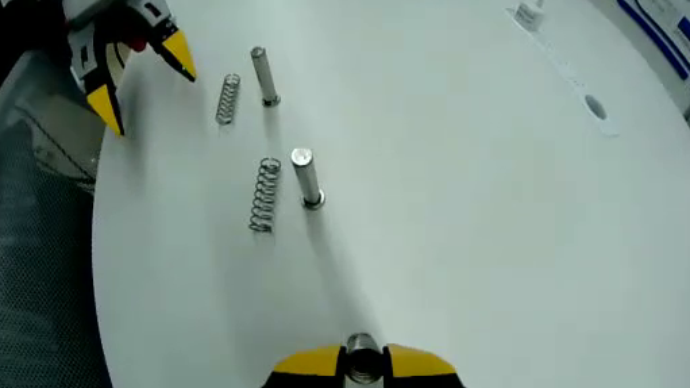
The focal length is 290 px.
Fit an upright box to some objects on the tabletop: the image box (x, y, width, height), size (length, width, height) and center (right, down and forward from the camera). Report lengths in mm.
metal pin: [290, 147, 35, 63], [14, 11, 57], [-21, -6, 172] mm

